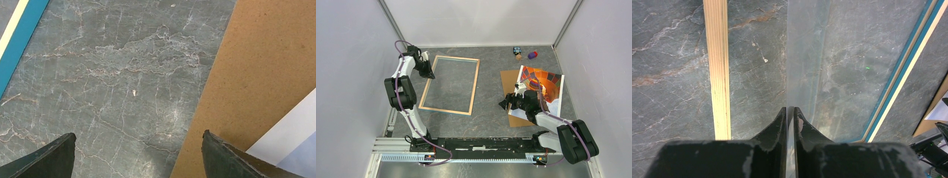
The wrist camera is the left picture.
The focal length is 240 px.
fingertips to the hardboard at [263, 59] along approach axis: 3.9 centimeters
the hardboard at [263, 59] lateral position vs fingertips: 7.9 centimeters right
